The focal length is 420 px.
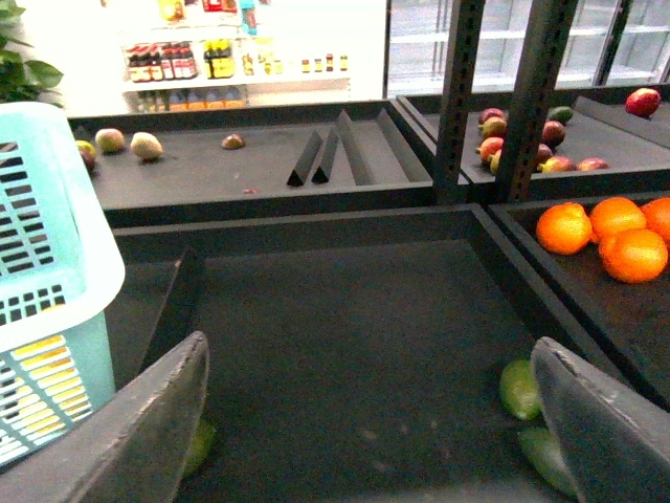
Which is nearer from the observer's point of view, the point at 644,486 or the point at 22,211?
the point at 644,486

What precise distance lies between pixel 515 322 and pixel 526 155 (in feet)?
1.143

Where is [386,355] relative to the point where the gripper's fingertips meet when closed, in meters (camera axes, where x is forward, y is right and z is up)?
(0.525, 0.069, -0.126)

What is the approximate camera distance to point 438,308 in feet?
2.336

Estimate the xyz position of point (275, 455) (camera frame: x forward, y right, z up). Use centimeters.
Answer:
(50.0, -7.2, -24.0)

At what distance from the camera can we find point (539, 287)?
0.640 m

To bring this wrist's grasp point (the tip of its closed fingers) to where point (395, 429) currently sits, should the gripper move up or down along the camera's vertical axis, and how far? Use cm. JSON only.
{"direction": "down", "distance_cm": 19.6}

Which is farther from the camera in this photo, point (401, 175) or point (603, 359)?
point (401, 175)

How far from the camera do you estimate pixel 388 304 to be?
2.378 ft

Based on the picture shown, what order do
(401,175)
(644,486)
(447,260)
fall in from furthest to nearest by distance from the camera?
1. (401,175)
2. (447,260)
3. (644,486)

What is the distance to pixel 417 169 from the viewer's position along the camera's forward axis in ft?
3.546

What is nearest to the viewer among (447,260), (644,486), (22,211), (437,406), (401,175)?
(644,486)

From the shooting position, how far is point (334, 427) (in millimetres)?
530

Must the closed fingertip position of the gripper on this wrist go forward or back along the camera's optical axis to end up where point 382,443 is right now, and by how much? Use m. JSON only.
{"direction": "forward", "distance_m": 0.410}

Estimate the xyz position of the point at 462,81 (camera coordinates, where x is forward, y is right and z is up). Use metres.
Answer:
(0.735, 0.225, 0.311)

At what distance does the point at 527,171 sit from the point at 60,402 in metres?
0.848

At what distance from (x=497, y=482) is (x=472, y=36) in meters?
0.665

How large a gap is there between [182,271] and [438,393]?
1.549 ft

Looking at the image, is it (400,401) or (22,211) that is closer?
(22,211)

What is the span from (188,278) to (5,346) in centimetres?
53.7

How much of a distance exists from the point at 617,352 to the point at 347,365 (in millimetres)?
354

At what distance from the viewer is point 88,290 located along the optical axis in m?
0.250

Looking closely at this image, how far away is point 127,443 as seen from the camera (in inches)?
2.64

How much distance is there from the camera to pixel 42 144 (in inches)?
15.54

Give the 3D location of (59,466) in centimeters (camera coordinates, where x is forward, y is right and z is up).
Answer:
(6.0, -4.0, -3.1)

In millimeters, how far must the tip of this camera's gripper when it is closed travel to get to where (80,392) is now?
306

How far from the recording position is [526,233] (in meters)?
0.782
